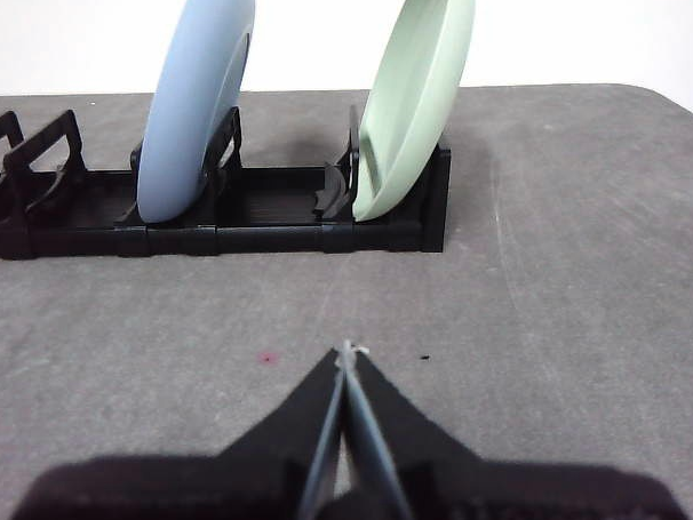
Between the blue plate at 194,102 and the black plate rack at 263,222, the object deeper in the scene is the black plate rack.
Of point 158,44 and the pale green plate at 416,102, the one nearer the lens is the pale green plate at 416,102.
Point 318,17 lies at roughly 27 inches from the camera.
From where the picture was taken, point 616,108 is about 25 inches away.
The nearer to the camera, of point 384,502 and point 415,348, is point 384,502.
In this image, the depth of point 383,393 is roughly 4 inches.
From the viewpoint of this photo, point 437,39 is 11 inches away.
